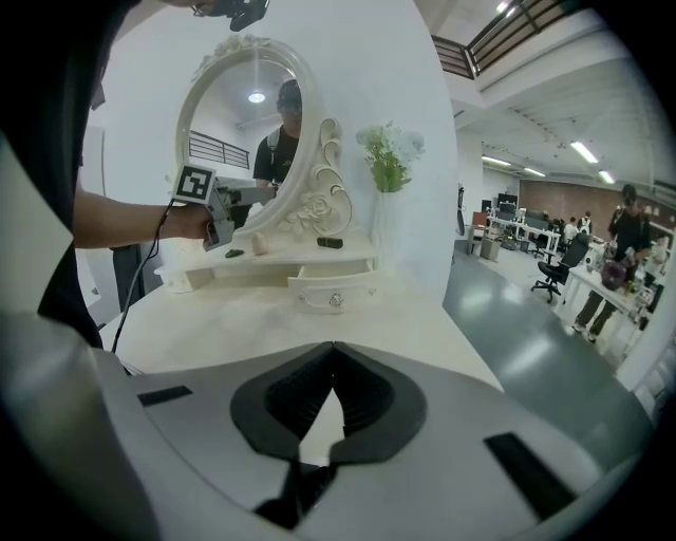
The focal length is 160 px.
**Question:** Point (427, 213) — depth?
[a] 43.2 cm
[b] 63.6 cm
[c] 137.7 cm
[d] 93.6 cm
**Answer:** [a]

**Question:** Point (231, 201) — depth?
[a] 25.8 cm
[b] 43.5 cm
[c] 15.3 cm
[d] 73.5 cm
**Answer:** [a]

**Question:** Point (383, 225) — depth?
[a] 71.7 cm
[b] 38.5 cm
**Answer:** [b]

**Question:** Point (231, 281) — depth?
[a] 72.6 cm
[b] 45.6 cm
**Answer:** [b]

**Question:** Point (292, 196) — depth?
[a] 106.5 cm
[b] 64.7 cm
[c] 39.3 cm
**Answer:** [c]

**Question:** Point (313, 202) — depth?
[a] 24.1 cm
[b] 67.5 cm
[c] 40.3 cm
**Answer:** [c]

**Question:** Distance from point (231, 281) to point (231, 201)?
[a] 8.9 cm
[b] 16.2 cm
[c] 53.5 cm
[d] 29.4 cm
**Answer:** [d]

